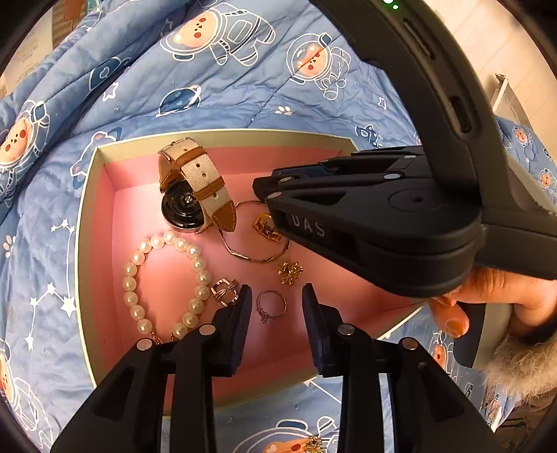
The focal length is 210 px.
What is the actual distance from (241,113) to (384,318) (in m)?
0.231

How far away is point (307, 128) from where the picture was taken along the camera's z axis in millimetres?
223

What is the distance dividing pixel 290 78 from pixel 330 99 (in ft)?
0.218

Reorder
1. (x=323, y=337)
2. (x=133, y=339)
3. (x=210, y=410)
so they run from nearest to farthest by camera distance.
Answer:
1. (x=210, y=410)
2. (x=323, y=337)
3. (x=133, y=339)

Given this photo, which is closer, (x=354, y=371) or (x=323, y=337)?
(x=354, y=371)

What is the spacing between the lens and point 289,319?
0.136m

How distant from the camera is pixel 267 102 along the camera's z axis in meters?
0.216

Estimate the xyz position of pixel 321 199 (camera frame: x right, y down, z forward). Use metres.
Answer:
(0.016, -0.013, 0.075)

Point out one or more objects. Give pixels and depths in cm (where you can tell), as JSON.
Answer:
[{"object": "watch", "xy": [196, 193], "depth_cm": 9.6}, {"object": "thin bangle", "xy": [258, 256]}, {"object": "pearl bracelet", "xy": [164, 286]}, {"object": "thin silver ring", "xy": [271, 306]}, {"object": "small silver clasp ring", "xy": [225, 290]}, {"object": "gold snowflake", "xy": [291, 273], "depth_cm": 14.9}]

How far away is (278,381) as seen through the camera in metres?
0.081

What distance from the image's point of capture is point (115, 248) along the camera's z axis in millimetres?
113

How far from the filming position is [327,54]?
194 mm

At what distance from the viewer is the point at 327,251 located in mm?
67

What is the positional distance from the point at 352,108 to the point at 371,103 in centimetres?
4.8

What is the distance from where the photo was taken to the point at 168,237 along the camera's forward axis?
12.7 centimetres

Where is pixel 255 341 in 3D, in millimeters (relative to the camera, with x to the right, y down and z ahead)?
(-14, 67, 122)

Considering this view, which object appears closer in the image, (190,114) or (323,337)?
(323,337)

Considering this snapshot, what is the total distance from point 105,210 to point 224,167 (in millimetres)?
96
